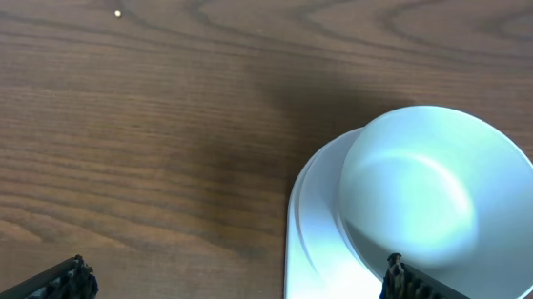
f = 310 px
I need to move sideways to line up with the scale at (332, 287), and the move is 6.3 cm to the right.
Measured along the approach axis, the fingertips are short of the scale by 8.4 cm.
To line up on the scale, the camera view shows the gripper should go down.
